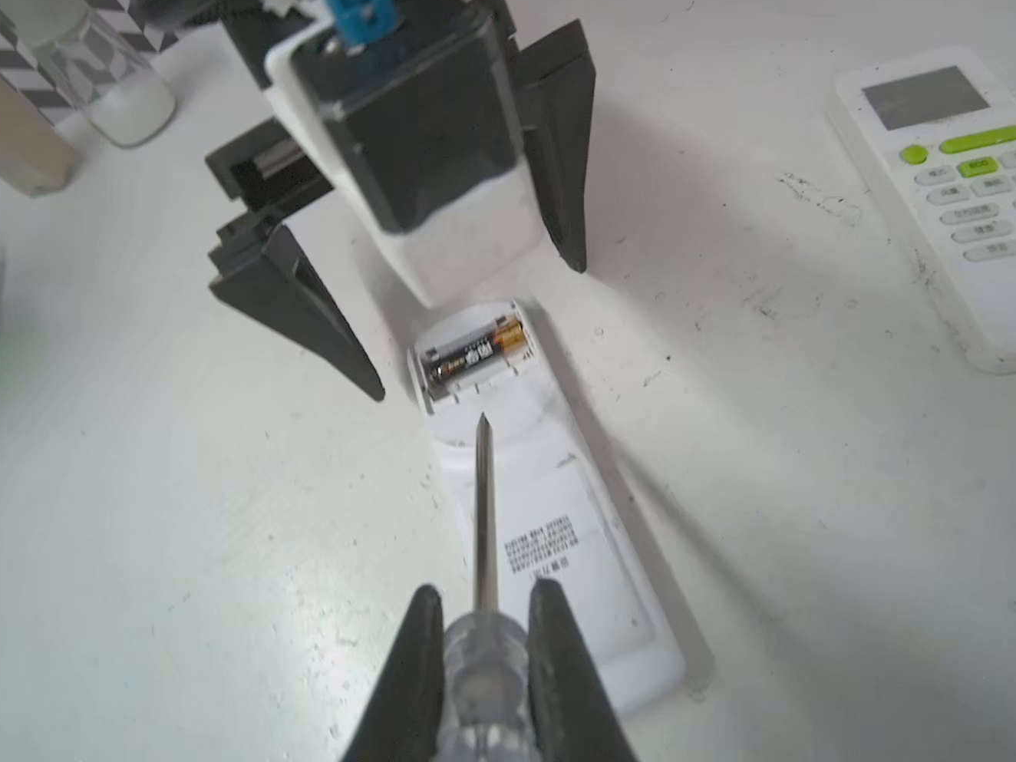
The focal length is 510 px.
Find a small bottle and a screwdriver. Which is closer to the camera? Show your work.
Small bottle: at (83, 54), depth ≈ 37.0 cm
Screwdriver: at (487, 731), depth ≈ 6.7 cm
Compare the depths: 6.7 < 37.0
Closer: screwdriver
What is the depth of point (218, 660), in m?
0.196
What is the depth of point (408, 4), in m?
0.086
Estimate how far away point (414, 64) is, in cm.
7.7
